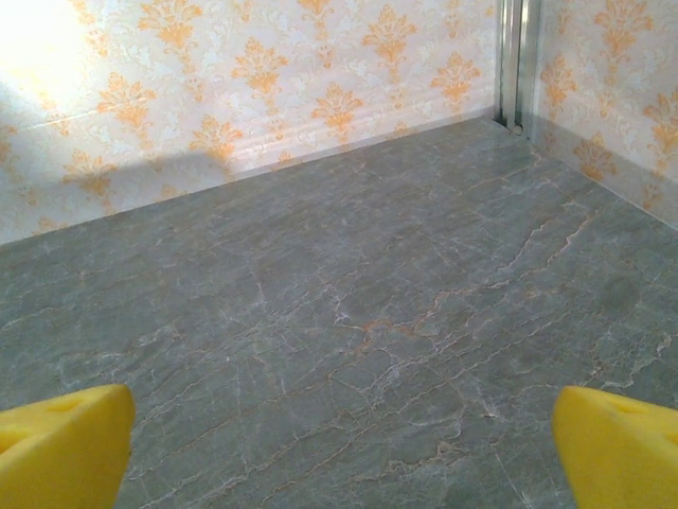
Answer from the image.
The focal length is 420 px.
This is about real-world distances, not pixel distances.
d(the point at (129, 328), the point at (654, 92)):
17.3 in.
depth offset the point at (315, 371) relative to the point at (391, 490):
2.2 in.
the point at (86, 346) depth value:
11.0 in.
